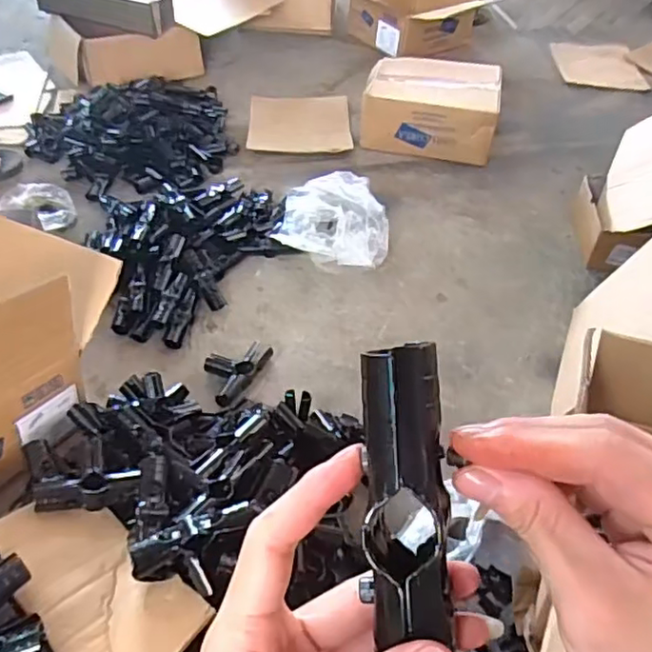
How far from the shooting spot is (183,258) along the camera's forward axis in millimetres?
1179

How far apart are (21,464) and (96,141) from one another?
0.877m

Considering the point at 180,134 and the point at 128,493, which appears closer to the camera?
the point at 128,493

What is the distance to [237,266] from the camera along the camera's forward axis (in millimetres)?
1222

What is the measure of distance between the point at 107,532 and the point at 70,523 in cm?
4.2

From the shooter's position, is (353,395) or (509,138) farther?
(509,138)

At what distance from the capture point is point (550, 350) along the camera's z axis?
1.129 metres

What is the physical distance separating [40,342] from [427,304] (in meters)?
0.674

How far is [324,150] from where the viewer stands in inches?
62.98

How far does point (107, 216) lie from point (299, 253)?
16.54 inches

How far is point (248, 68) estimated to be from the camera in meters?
1.922

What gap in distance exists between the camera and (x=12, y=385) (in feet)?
2.631

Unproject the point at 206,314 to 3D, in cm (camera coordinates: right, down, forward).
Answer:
(-21.6, -2.1, 112.3)

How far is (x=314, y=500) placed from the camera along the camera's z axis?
231mm

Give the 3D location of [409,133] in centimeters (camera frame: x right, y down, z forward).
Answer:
(21.1, -48.4, 157.1)

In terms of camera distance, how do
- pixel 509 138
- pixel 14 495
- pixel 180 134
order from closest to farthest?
pixel 14 495 → pixel 180 134 → pixel 509 138

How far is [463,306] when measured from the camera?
119.4 centimetres

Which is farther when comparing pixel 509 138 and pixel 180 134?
pixel 509 138

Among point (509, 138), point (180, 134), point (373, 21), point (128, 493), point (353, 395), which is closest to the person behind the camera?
point (128, 493)

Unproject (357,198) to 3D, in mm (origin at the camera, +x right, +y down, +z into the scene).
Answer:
(66, -269, 1316)

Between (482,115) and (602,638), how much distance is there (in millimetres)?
1487

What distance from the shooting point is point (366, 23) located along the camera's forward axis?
6.923 feet

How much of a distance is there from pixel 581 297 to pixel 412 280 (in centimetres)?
34.3
